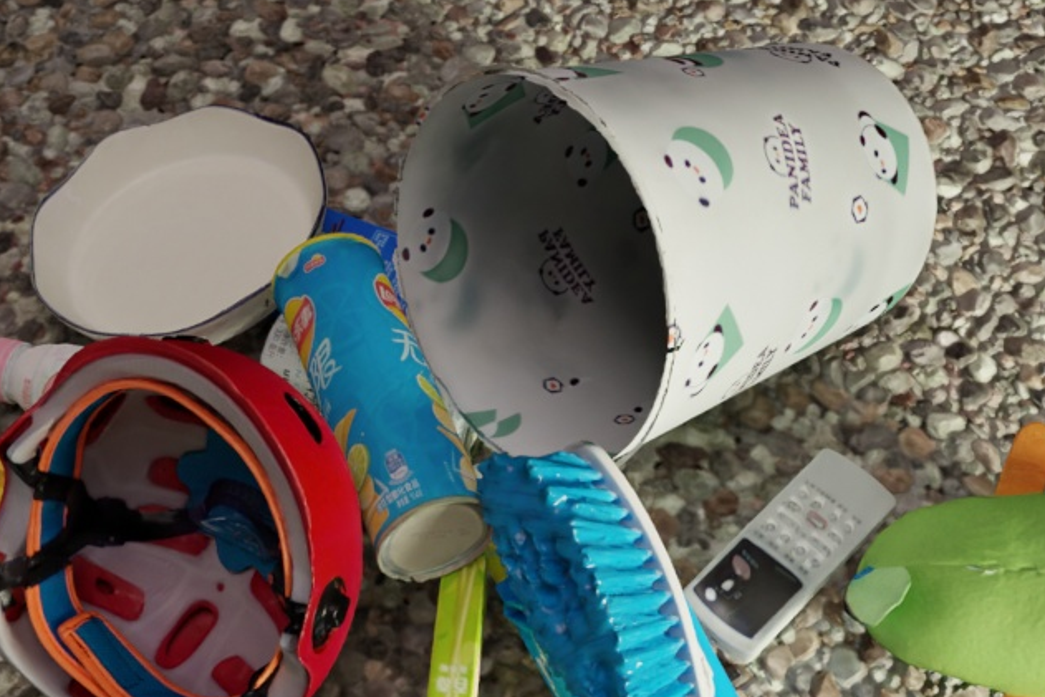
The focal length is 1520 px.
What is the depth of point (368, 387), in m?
0.833
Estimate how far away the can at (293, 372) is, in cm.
96.5
